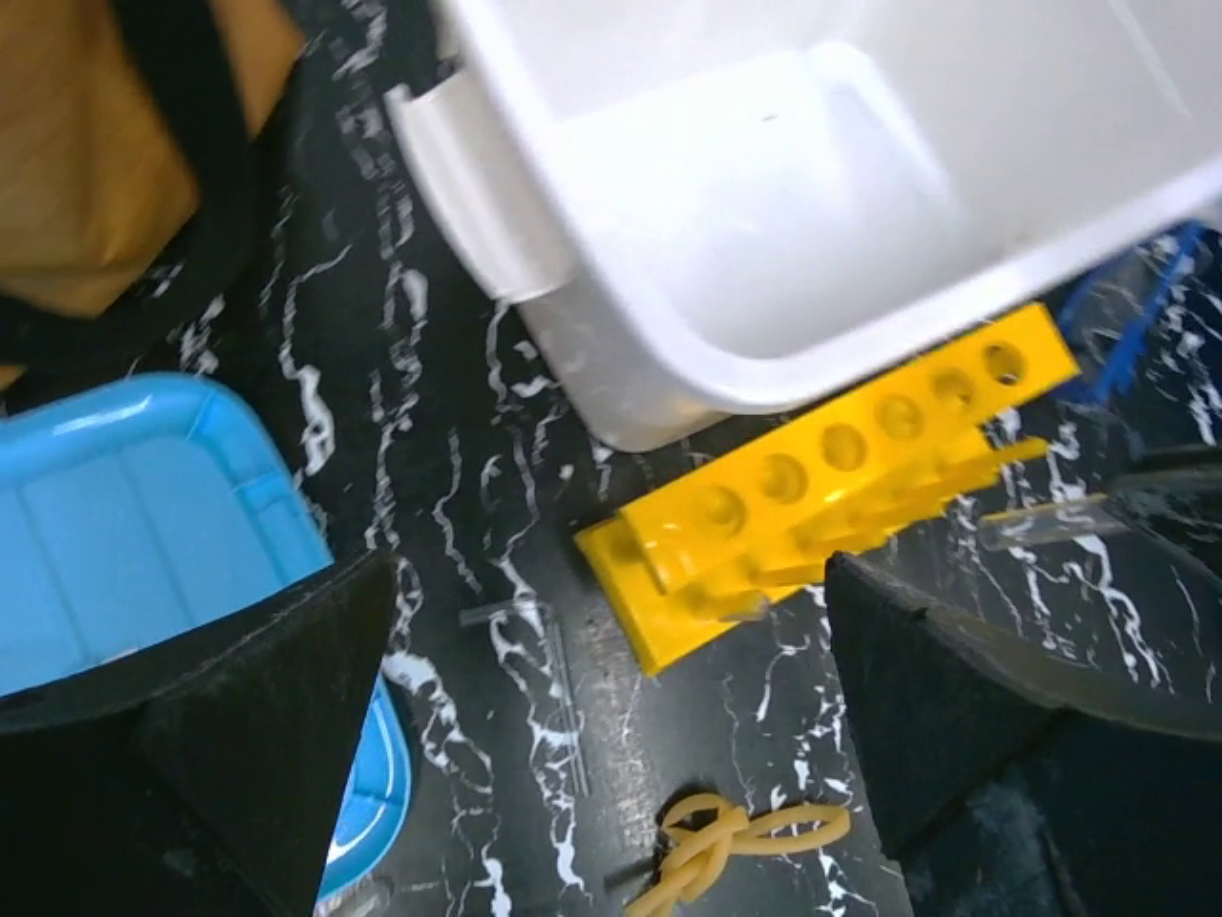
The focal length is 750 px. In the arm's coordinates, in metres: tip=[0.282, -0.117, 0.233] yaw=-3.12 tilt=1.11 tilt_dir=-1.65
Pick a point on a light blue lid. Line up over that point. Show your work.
Light blue lid: at (134, 524)
Where the gripper would land: (512, 608)
Gap right in the picture ≈ -0.169 m
Gap up in the picture ≈ 0.033 m
Picture right, in the arm's axes = (cos(yaw), sin(yaw)) = (cos(-3.12), sin(-3.12)) = (-1.000, -0.022)
Picture up, in the arm's axes = (-sin(yaw), cos(yaw)) = (0.022, -1.000)
Move = gap right × picture right + gap up × picture up = -0.169 × (-1.000, -0.022) + 0.033 × (0.022, -1.000) = (0.170, -0.029) m
Target = tip + move = (0.282, -0.117) + (0.170, -0.029) = (0.452, -0.146) m
Distance to move = √(0.170² + (-0.029)²) = 0.172 m
Lined up before moving (within 0.02 m)? 0.172 ≥ 0.02, so no
